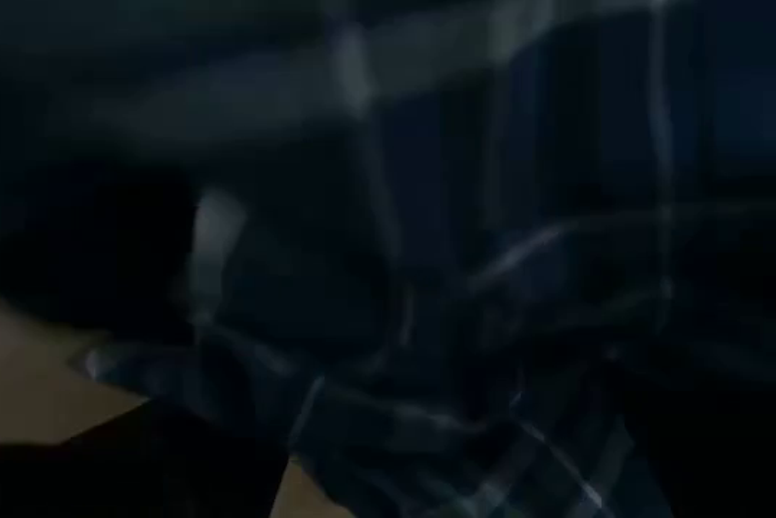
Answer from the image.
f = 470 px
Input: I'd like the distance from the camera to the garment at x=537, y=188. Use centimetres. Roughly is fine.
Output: 12
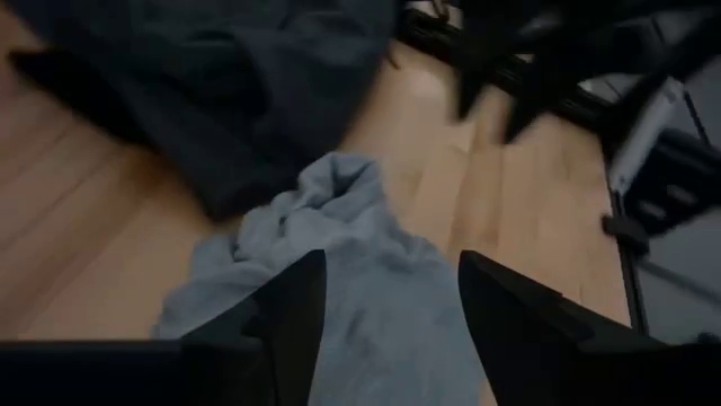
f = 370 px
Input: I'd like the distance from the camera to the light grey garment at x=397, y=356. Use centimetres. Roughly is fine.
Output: 25
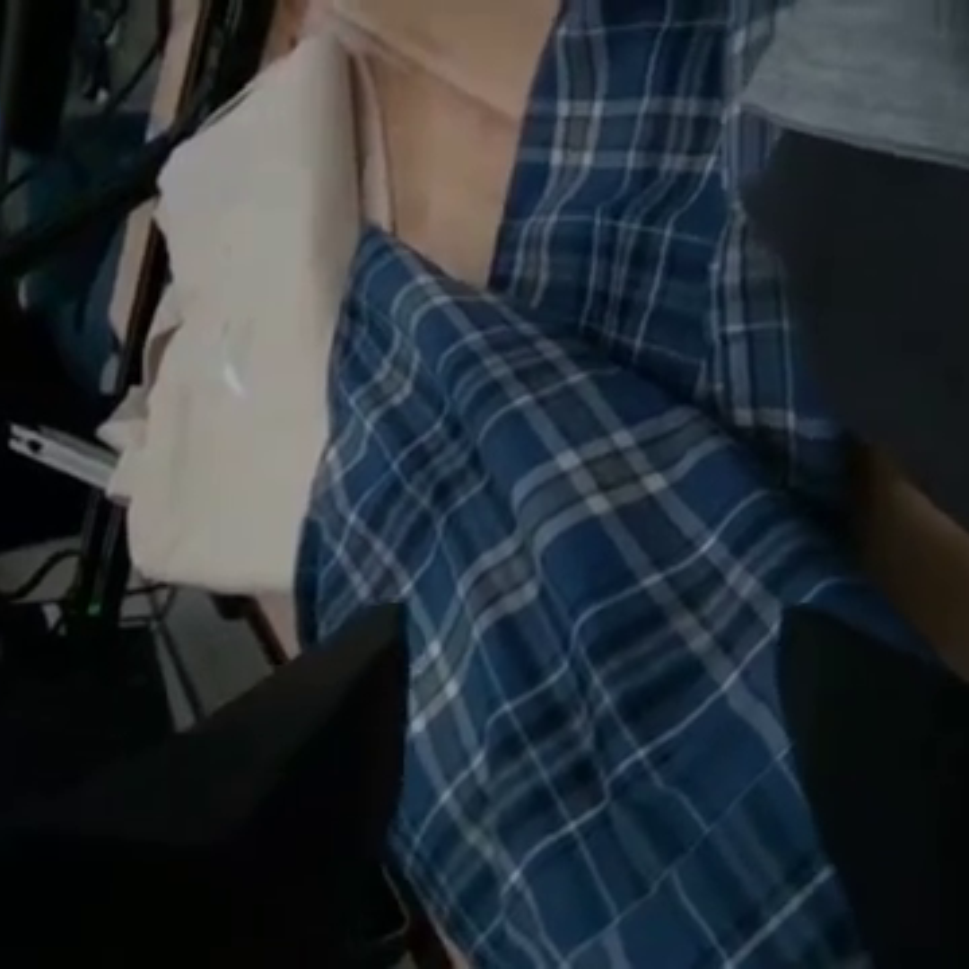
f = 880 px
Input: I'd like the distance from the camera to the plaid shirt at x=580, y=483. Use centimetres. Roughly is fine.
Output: 26
